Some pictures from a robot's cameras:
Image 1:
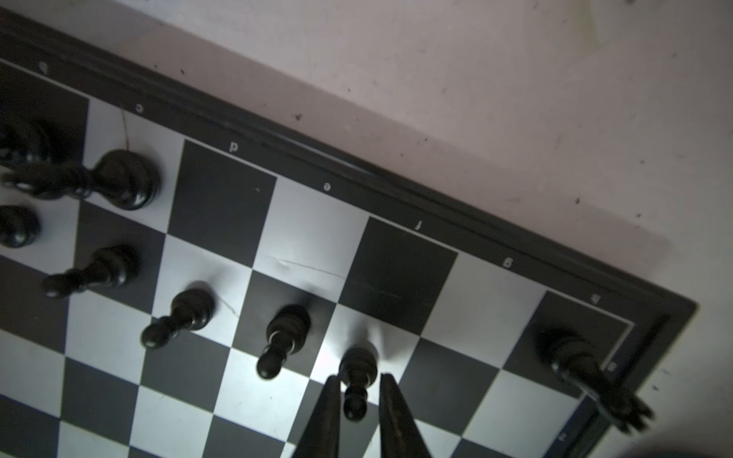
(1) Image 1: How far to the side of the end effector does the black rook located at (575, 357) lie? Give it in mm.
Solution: right 80
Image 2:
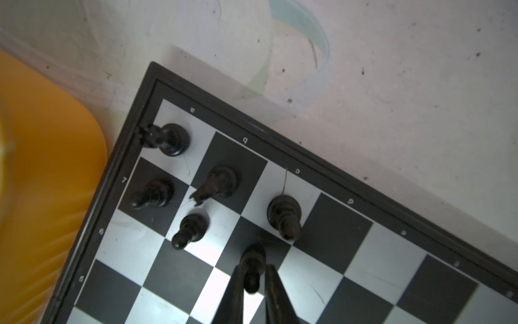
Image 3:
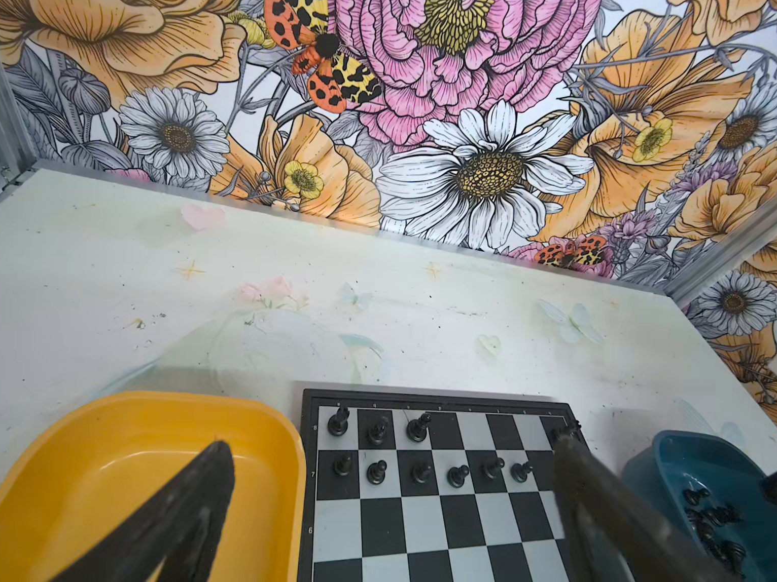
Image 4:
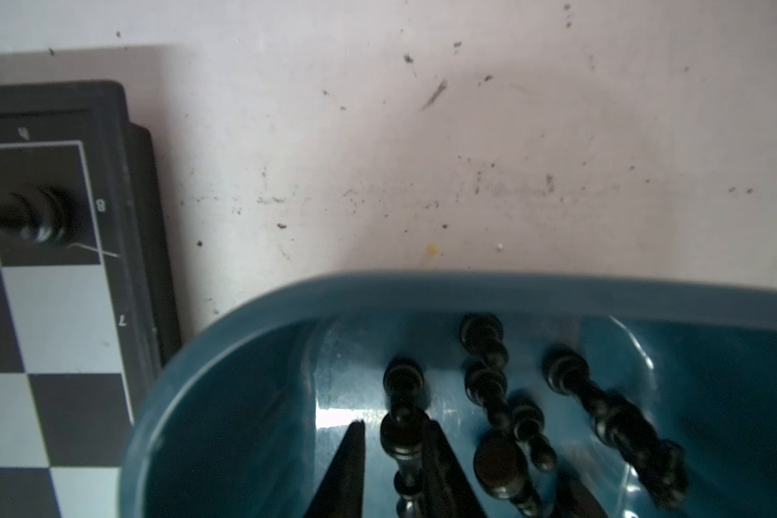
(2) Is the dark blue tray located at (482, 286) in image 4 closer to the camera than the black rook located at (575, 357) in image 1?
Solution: yes
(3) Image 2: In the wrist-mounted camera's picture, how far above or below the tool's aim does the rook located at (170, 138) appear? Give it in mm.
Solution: up 58
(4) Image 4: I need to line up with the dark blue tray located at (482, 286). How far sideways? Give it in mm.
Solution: right 14
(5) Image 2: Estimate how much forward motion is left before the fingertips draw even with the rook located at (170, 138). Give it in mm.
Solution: 34
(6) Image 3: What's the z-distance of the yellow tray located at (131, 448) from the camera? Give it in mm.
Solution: 256
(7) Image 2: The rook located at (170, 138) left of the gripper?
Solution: yes
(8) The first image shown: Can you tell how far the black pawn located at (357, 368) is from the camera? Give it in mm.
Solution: 100
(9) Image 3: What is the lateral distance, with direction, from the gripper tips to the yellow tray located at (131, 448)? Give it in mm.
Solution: left 196
